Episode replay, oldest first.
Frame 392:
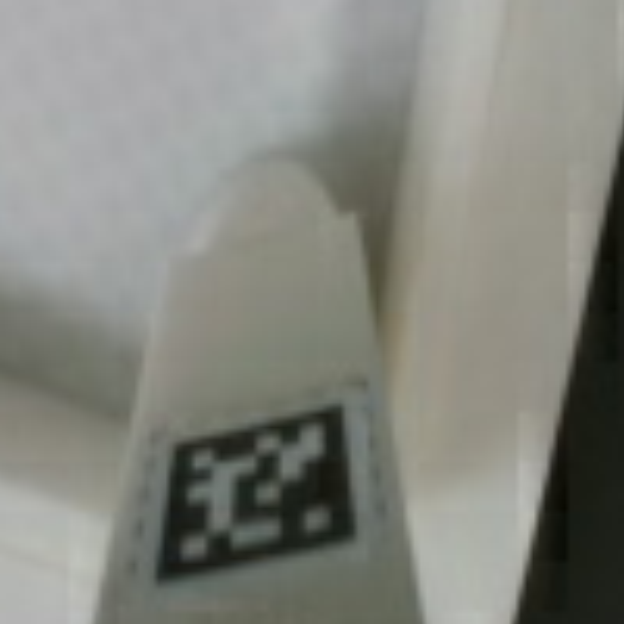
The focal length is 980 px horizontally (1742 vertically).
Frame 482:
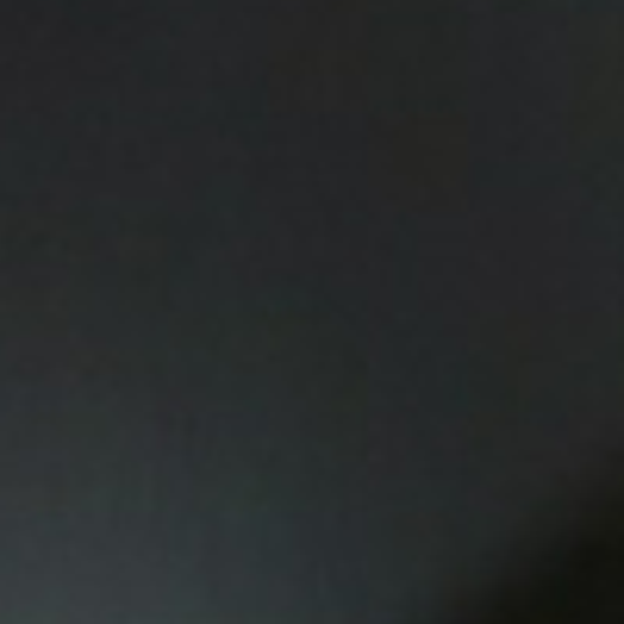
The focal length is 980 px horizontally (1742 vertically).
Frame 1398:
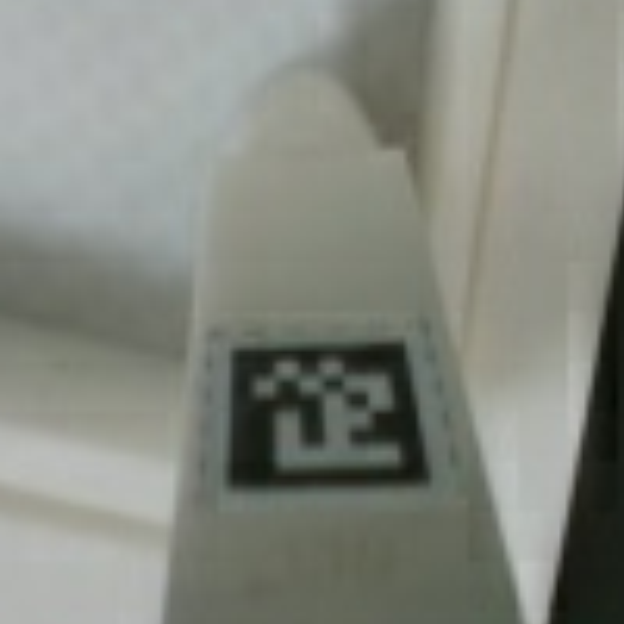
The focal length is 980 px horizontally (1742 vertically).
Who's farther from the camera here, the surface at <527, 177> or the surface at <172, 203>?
surface at <172, 203>
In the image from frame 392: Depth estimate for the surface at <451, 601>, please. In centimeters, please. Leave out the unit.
17
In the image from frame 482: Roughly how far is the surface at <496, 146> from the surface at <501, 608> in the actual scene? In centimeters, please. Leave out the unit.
4
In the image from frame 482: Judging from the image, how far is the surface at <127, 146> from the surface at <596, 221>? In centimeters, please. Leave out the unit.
7
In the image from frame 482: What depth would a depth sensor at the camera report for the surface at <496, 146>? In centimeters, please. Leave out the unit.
15
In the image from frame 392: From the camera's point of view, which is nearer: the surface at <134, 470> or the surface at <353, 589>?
surface at <353, 589>
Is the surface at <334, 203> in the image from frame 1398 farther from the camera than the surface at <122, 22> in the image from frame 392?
no
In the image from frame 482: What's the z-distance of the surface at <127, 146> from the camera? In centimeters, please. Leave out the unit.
14
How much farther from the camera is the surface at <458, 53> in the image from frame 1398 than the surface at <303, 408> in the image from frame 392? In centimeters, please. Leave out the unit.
4
